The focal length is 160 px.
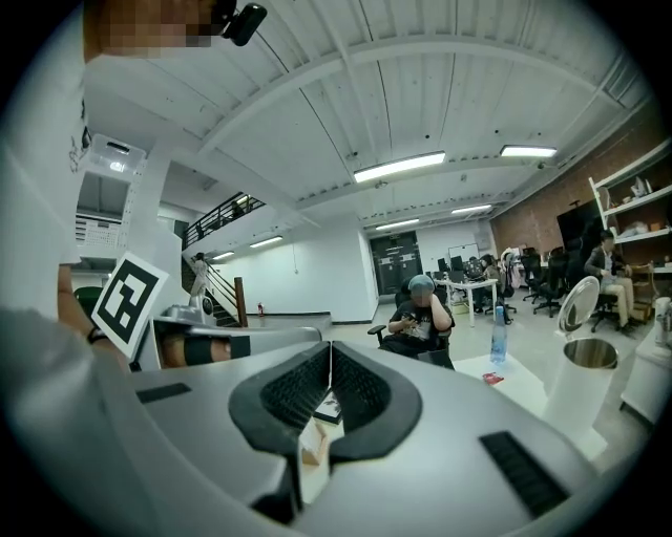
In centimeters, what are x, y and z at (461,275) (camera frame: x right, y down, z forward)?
(234.0, 17.6, 244.1)

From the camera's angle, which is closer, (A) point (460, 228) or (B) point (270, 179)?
(B) point (270, 179)

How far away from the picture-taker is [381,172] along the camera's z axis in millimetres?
1806

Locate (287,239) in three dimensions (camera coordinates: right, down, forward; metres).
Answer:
(-1.421, -0.803, 4.734)

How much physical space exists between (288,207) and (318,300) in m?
2.566

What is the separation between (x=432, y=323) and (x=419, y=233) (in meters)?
4.481

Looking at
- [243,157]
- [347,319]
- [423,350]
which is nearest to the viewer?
[423,350]

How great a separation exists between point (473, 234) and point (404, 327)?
5190mm

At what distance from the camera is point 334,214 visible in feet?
13.241

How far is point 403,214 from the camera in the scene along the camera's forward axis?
4.246 meters

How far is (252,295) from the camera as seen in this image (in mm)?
5140

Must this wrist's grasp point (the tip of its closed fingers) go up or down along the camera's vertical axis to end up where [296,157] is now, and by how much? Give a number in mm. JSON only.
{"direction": "up", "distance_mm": 1541}

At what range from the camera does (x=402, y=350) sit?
1.076 m

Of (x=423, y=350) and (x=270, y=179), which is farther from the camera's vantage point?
(x=270, y=179)

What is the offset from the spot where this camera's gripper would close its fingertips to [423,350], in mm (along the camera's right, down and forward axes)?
(691, 594, 918)

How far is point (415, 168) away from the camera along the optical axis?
2294mm

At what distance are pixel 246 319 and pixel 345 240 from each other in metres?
3.299

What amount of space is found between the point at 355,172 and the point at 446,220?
4262mm

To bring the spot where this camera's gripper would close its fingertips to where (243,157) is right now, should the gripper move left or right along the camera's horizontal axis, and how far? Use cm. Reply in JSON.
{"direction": "left", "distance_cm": 117.7}

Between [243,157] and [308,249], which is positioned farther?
[308,249]

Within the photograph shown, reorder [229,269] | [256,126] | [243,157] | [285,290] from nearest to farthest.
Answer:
[256,126]
[243,157]
[285,290]
[229,269]

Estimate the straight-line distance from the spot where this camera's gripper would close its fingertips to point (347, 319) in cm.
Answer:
413.5

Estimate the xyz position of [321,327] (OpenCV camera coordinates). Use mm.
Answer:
(-271, 1452, 3557)

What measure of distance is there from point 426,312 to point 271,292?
4645 millimetres

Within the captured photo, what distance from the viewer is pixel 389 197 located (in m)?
3.405

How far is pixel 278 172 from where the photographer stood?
7.029ft

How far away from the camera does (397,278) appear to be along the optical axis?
5.045 m
